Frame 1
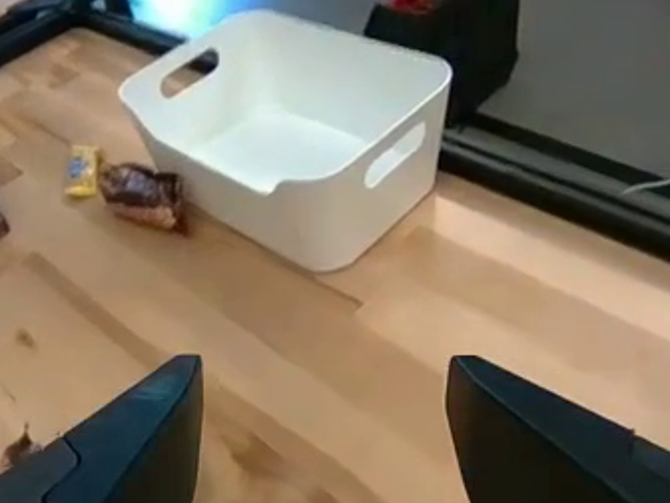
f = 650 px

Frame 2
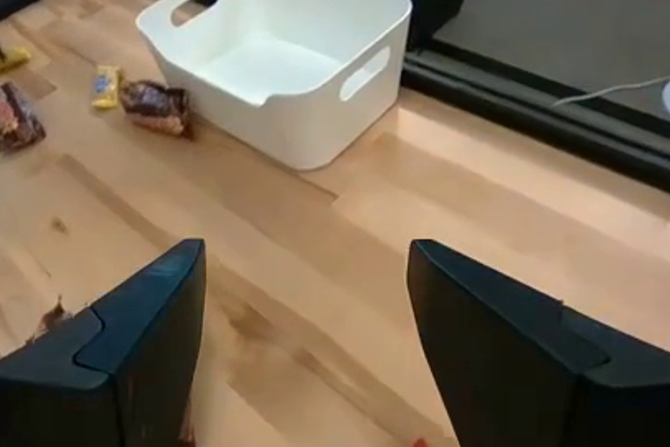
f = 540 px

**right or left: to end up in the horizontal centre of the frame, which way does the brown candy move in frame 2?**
right

